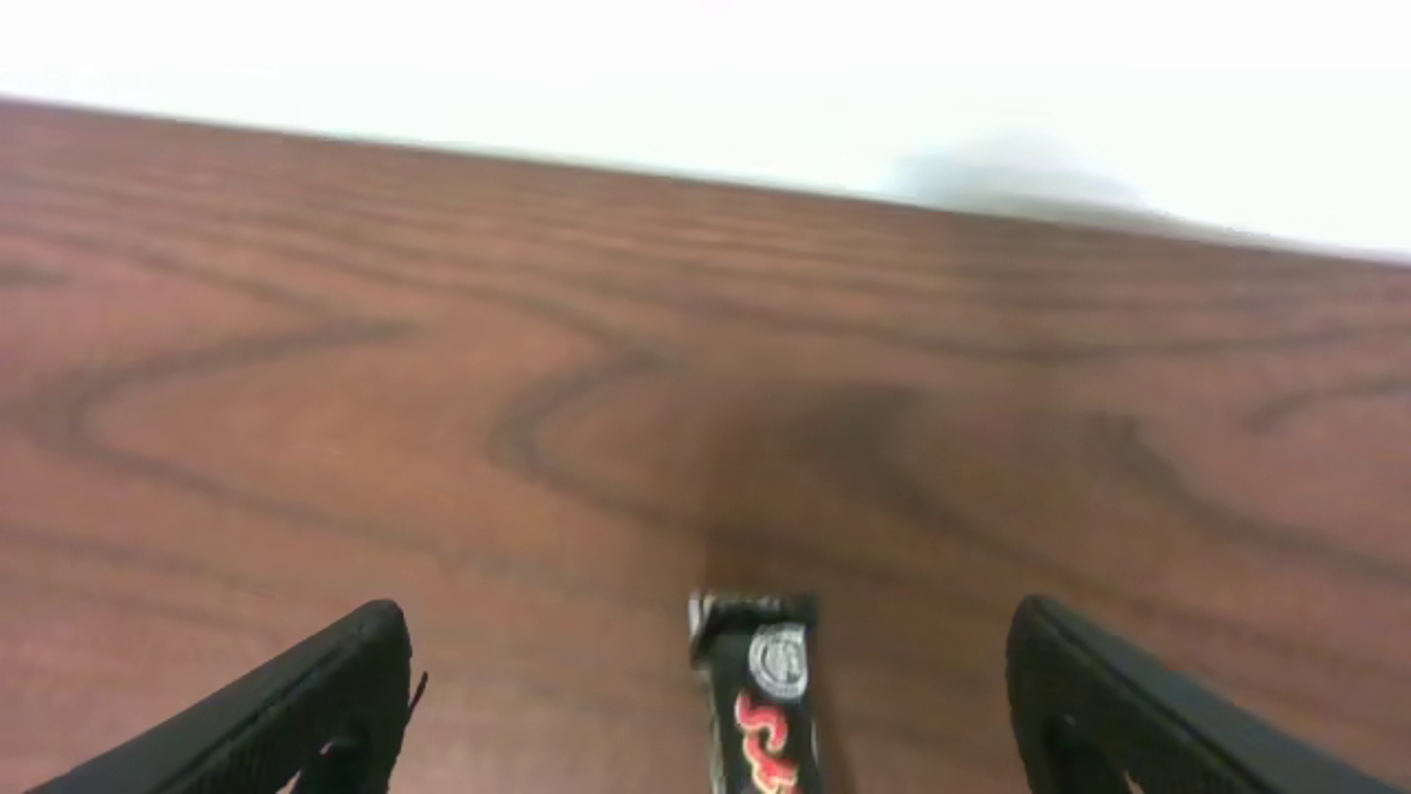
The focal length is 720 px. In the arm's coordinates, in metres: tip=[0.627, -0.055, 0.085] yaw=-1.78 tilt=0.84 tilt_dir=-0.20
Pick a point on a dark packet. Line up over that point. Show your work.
Dark packet: pixel (752, 629)
Where the gripper would land: (701, 677)
Gap right in the picture ~ 0.011 m
Gap up in the picture ~ 0.011 m
Picture right, in the arm's axes = (cos(yaw), sin(yaw)) = (cos(-1.78), sin(-1.78)) = (-0.208, -0.978)
Picture up, in the arm's axes = (-sin(yaw), cos(yaw)) = (0.978, -0.208)
Move = gap right * picture right + gap up * picture up = 0.011 * (-0.208, -0.978) + 0.011 * (0.978, -0.208) = (0.008, -0.013) m
New position = tip + move = (0.627, -0.055) + (0.008, -0.013) = (0.635, -0.068) m
Length of the move = sqrt(0.008**2 + (-0.013)**2) = 0.015 m
Lined up before the move (within 0.02 m)? 0.015 < 0.02, so yes
